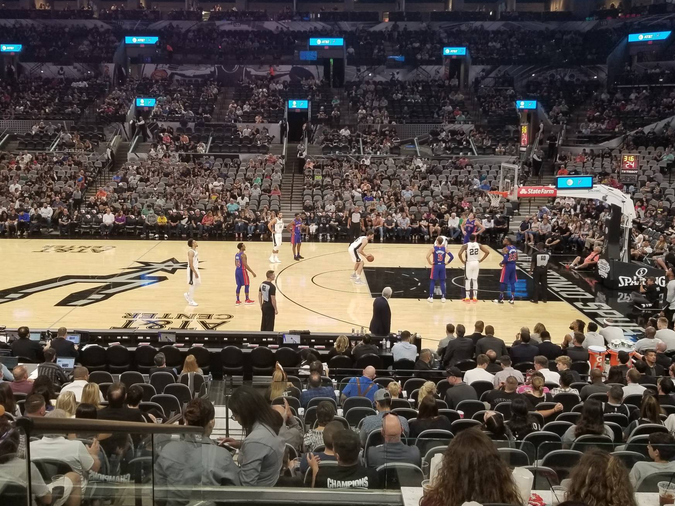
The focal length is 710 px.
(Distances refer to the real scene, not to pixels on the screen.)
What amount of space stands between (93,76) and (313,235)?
19493mm

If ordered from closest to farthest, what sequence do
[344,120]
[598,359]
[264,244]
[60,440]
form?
[60,440] < [598,359] < [264,244] < [344,120]

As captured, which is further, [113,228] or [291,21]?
[291,21]

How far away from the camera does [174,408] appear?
25.4 feet

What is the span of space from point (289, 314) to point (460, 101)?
79.6 ft

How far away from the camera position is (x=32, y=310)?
1517 centimetres

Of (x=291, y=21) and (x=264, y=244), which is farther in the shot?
(x=291, y=21)

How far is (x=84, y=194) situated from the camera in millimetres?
28889

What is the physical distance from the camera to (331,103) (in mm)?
36482

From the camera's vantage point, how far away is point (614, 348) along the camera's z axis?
11656 mm

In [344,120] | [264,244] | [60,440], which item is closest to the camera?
[60,440]

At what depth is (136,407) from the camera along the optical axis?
6909mm

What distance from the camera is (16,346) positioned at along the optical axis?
10598 millimetres

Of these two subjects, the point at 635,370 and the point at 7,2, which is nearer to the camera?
the point at 635,370

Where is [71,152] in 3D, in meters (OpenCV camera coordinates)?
(-11.90, -4.52, 31.36)

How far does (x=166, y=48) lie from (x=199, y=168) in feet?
42.5

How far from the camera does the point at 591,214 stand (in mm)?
24876

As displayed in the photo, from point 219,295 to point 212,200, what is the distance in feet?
35.4

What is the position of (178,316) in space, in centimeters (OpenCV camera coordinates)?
(-335, 135, 1492)

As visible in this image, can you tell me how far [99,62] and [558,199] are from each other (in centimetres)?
2557

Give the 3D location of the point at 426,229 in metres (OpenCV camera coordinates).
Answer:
(3.25, -0.87, 26.06)

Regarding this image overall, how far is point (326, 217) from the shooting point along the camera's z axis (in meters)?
26.3

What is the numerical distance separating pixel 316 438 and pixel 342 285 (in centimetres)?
1189
